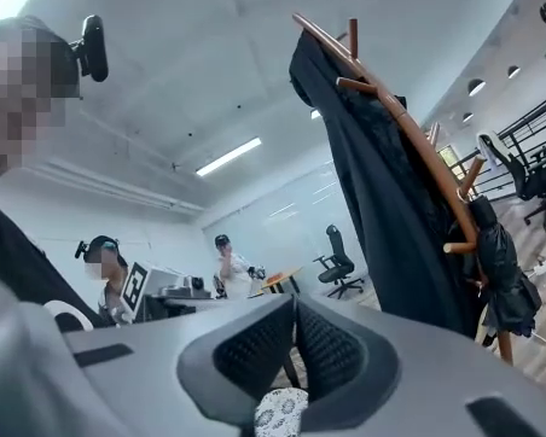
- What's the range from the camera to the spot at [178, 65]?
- About 1.97 m.
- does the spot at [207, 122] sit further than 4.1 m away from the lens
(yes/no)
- no
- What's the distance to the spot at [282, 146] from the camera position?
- That's 4.11 m.
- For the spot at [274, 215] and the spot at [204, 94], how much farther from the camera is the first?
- Around 1.28 m deeper.
